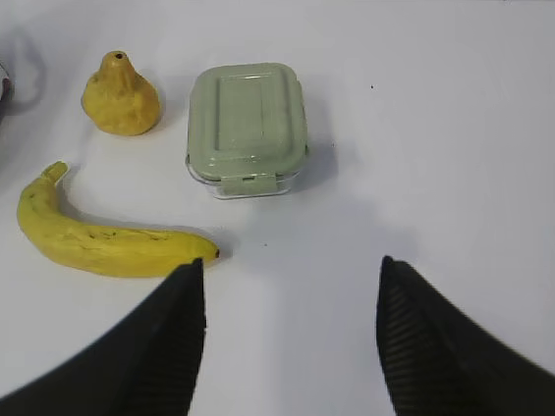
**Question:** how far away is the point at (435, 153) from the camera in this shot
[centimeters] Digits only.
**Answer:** 46.5

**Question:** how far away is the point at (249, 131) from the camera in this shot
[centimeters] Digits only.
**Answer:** 42.1

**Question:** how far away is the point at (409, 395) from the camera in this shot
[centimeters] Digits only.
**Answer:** 9.7

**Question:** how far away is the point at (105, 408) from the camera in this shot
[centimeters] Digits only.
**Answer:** 6.5

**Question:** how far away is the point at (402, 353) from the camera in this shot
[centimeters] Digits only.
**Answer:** 10.0

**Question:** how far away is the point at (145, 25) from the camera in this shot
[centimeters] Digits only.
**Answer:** 61.0

